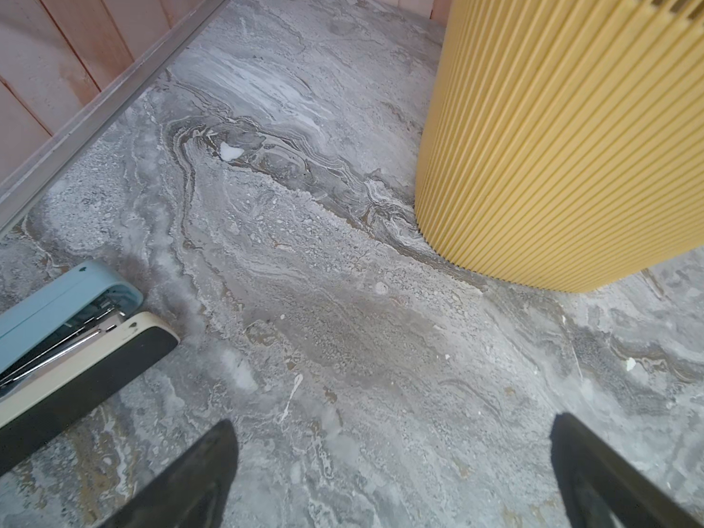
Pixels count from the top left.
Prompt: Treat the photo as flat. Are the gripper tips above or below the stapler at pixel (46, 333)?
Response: below

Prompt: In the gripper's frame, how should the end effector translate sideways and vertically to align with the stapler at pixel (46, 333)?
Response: 19.1 cm left and 2.9 cm down

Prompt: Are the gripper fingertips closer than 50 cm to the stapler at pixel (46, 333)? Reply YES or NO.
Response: YES

